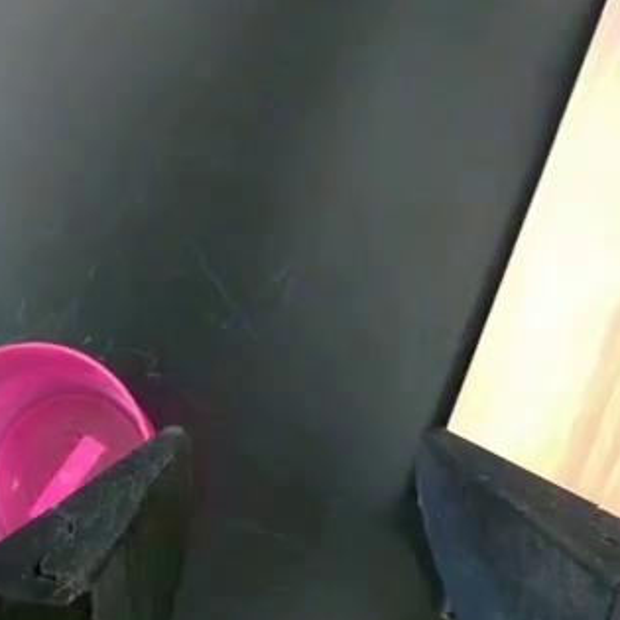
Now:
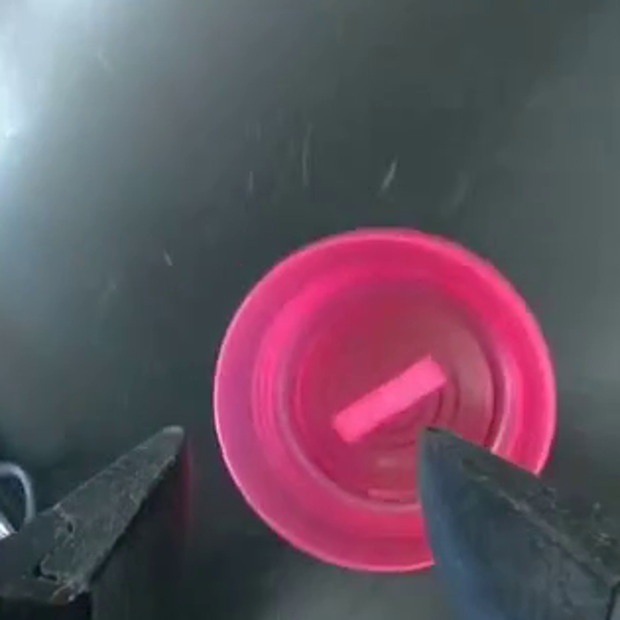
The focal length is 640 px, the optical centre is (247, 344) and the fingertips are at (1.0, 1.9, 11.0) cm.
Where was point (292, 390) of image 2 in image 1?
out of view
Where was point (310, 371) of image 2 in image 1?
[3, 468]
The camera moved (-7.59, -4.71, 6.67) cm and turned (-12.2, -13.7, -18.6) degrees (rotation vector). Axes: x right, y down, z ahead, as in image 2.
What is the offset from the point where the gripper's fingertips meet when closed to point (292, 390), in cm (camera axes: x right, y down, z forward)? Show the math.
Same point in image 1: out of view, so can't triangulate
Depth ≈ 27.7 cm
Right of the camera = (x - centre x) × depth / focal length = (292 - 247) × 27.7 / 640 = 1.9 cm
Down from the camera = (y - centre y) × depth / focal length = (390 - 344) × 27.7 / 640 = 2.0 cm
From the fingertips = (right, down, depth) - fingertips = (1.9, 2.0, 27.7) - (1.0, 1.9, 11.0) = (0.9, 0.1, 16.7) cm
Would closing now pinch that exact spot? no
